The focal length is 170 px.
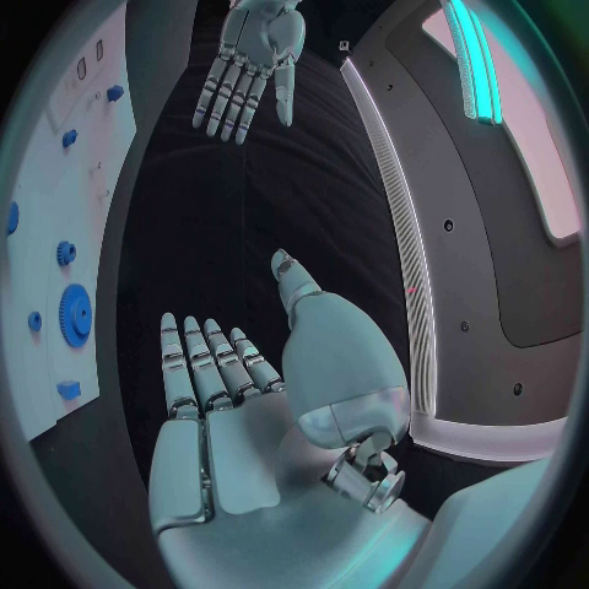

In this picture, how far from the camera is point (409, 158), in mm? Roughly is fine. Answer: I'd say 1078 millimeters.
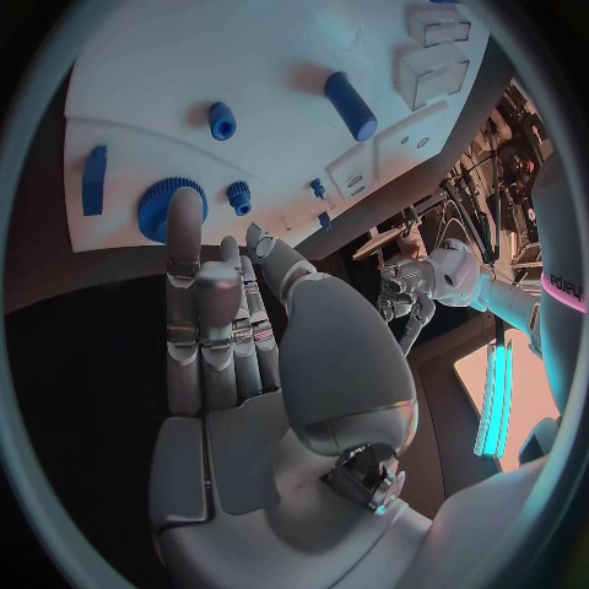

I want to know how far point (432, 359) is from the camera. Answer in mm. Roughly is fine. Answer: Close to 1961 millimeters.
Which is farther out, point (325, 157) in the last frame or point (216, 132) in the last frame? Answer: That would be point (325, 157) in the last frame.
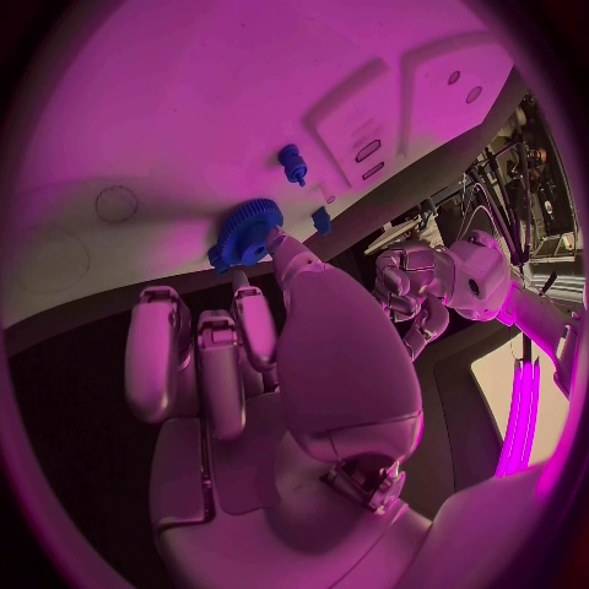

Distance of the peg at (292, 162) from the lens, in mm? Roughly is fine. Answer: Somewhere near 86 millimeters.
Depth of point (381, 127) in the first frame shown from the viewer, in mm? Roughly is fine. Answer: I'd estimate 1281 millimeters.
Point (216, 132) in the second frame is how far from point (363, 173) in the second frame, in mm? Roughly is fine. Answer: It comes to 205 millimeters.
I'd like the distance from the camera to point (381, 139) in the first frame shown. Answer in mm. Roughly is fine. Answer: It's about 1305 millimeters away.
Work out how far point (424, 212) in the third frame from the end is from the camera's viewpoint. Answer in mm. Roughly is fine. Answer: Roughly 1013 millimeters.
